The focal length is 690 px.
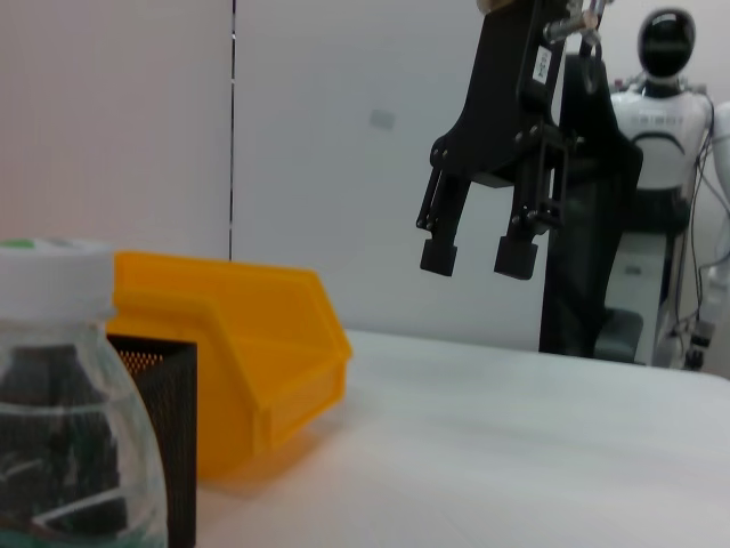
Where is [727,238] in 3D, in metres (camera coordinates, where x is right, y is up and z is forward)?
(1.090, 0.114, 2.069)

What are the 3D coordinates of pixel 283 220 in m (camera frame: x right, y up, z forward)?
(-0.092, 0.070, 0.870)

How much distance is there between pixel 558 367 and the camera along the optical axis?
2.387 ft

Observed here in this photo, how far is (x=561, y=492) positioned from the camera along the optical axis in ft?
1.46

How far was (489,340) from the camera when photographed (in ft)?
2.69

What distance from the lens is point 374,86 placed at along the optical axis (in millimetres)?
816

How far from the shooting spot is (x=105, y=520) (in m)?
0.17

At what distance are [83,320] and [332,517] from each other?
264 mm

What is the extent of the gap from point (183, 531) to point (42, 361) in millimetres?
201

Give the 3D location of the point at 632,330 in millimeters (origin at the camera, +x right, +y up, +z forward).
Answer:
(462, -90, 1175)

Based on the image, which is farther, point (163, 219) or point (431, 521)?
point (163, 219)

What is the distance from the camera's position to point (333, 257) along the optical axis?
2.819 feet

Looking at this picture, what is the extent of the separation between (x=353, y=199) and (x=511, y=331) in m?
0.24

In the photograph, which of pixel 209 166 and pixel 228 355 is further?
pixel 209 166

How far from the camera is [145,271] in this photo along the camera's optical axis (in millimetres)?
571

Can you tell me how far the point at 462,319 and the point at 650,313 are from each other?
1682 mm

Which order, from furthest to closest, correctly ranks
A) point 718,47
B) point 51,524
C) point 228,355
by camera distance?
point 718,47 > point 228,355 > point 51,524

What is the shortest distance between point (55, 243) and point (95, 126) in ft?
1.71

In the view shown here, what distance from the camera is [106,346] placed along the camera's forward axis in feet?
0.61

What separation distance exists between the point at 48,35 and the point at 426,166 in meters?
0.41

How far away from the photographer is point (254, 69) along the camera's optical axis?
0.85 metres

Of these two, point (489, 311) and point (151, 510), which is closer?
point (151, 510)

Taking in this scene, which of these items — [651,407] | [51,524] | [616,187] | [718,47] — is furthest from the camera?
[718,47]
